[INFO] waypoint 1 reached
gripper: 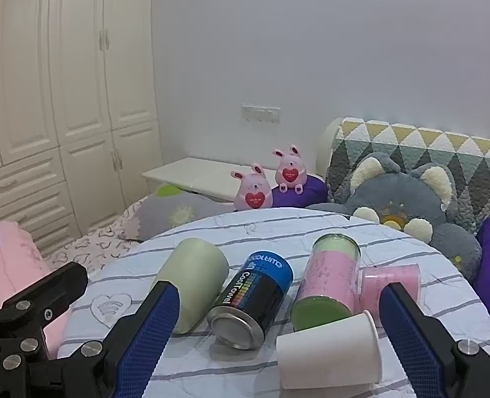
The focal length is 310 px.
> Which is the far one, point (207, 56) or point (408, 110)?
point (207, 56)
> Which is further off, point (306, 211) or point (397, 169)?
point (397, 169)
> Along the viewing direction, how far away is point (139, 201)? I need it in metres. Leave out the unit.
1.66
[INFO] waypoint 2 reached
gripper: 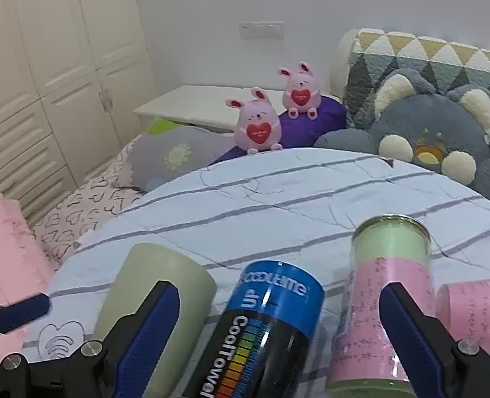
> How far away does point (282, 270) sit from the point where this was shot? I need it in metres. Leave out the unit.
0.19
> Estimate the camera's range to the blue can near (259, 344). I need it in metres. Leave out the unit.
0.16
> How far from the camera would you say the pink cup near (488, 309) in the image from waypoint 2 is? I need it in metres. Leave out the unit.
0.14
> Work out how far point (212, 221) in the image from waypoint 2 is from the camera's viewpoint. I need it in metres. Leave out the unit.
0.34
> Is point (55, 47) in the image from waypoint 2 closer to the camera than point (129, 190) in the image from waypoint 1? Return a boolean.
true
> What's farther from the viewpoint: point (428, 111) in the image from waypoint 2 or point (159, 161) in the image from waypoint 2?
point (159, 161) in the image from waypoint 2
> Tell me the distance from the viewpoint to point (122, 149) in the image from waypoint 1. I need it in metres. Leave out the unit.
1.95
